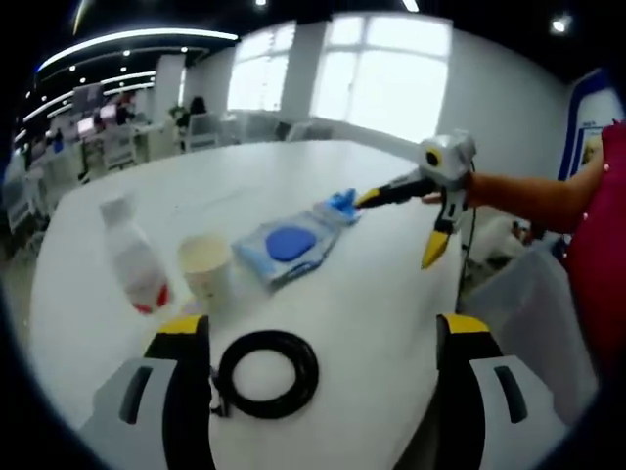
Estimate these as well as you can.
Q: Looking at this photo, what's the depth of the spot at (207, 116)?
A: 2043 millimetres
Q: How much distance separates the camera from the spot at (398, 214)?
A: 597 millimetres
Q: Of the spot at (289, 209) and the spot at (429, 102), which lies nearer to the camera?
A: the spot at (289, 209)
Q: Estimate the camera's range to the spot at (406, 175).
A: 326 millimetres
Q: Taking depth into account, what's the distance between the spot at (429, 102) and the spot at (399, 332)?
A: 2510 millimetres
Q: What is the true 3D distance from the spot at (227, 190) to the spot at (207, 116)?
A: 2326 millimetres
Q: Estimate the distance from the camera to the spot at (227, 190).
A: 536 millimetres
